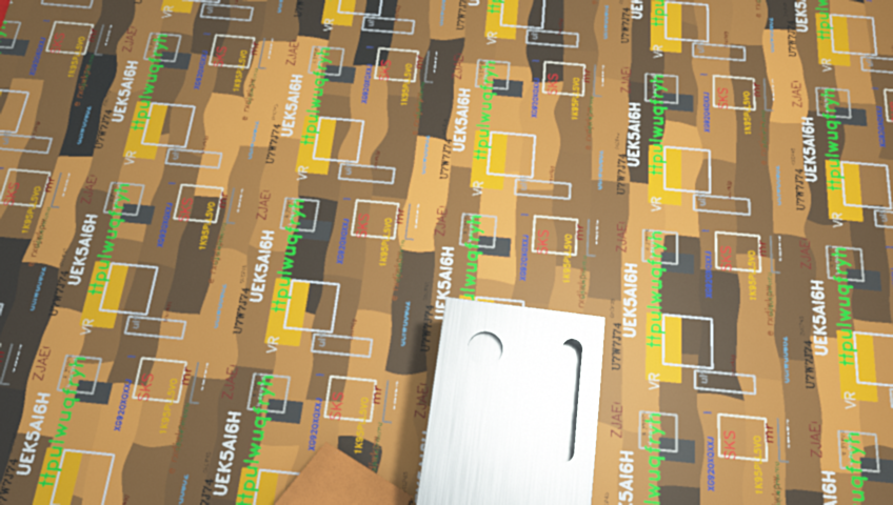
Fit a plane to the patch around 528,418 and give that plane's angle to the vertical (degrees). 90
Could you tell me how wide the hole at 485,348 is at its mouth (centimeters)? 2.8
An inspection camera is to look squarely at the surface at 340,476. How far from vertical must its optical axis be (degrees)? 34
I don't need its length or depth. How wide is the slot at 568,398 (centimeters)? 1.7
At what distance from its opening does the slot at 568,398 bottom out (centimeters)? 2.0
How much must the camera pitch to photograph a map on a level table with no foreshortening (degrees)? 19
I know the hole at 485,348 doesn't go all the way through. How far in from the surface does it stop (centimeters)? 0.9
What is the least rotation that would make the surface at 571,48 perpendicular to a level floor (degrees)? 90
